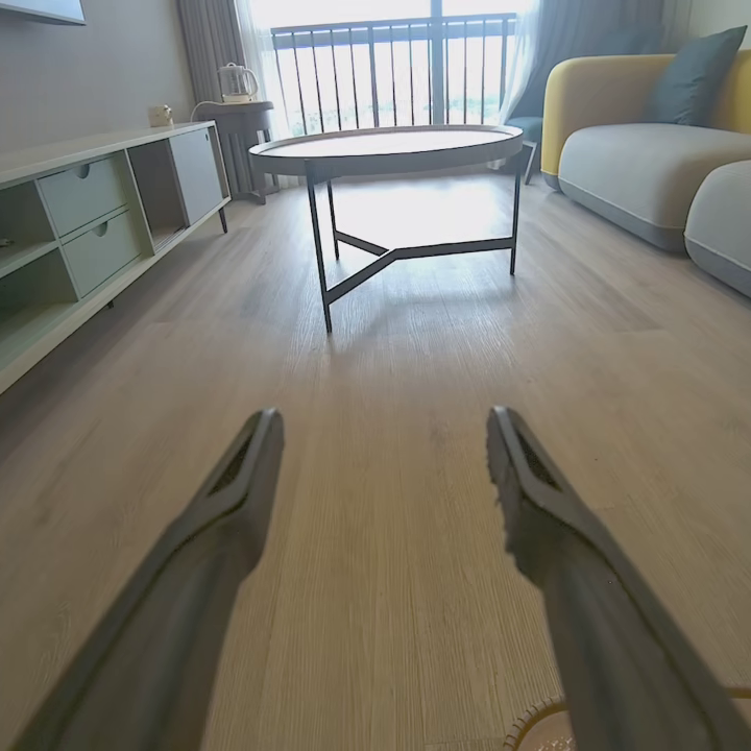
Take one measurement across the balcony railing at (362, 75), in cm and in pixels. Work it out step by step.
Actual span ≈ 150.5 cm
Edges: (279, 81), (507, 67)
Span in pixels = sqrt((507 - 279)^2 + (81 - 67)^2) = 228 px
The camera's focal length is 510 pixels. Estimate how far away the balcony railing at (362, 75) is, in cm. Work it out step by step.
Distance from the camera = focal length * actual span / span in pixels = 510 * 150.5 / 228 = 336.6 cm
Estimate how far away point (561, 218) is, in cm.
232.0
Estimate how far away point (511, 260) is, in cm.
175.0
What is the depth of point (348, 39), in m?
3.194
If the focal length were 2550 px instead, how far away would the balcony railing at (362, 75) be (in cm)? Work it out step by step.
Distance from the camera = focal length * actual span / span in pixels = 2550 * 150.5 / 228 = 1683.2 cm
